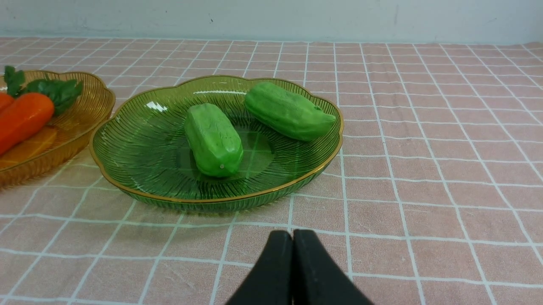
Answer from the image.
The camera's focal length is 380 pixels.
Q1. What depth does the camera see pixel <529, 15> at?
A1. 676 millimetres.

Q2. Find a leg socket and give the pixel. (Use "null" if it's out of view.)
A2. null

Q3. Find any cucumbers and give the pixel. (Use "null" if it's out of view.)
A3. <214, 140>

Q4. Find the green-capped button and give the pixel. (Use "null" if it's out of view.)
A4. null

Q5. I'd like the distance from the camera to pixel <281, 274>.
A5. 88 millimetres.

